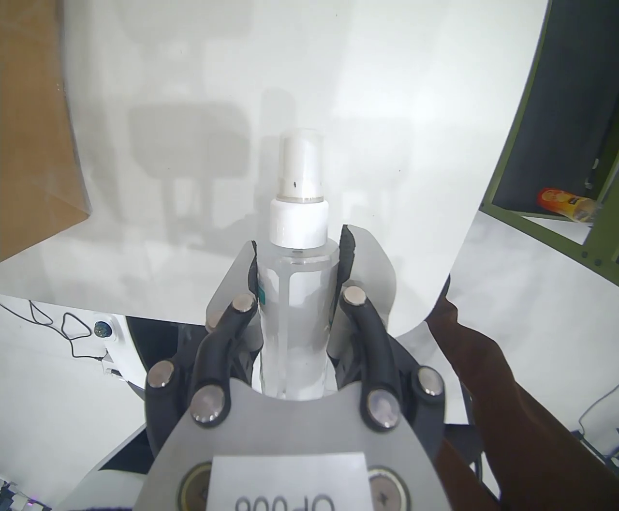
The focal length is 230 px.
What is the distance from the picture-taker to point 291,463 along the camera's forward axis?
0.047m

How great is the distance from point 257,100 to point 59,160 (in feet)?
0.409

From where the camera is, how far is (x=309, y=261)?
0.096 meters

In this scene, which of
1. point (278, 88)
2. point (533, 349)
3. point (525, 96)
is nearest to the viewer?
point (278, 88)

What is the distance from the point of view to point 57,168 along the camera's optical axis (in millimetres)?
131

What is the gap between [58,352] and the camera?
3.816 feet

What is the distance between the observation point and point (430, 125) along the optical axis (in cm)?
12.6

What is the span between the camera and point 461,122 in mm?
124

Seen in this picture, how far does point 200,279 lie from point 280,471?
15.8 cm

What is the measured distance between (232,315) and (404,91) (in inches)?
5.48

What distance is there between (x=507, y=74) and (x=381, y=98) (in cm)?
7.0

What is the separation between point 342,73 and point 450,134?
0.070 metres

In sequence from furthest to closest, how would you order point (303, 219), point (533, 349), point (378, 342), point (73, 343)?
point (73, 343), point (533, 349), point (303, 219), point (378, 342)

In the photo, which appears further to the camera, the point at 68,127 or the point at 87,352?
the point at 87,352

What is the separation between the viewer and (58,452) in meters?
1.467

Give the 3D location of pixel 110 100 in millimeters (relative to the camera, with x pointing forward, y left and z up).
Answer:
(129, 111, 86)

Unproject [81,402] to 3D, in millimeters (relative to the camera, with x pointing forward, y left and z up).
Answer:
(1317, 1331, -949)

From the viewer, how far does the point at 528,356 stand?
1001mm

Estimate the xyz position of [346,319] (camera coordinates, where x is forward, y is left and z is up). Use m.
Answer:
(0.083, -0.016, -0.026)

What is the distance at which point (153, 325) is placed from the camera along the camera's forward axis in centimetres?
64.5

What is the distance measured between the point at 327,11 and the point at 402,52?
42mm

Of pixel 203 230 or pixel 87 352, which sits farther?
pixel 87 352

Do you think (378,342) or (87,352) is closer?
(378,342)
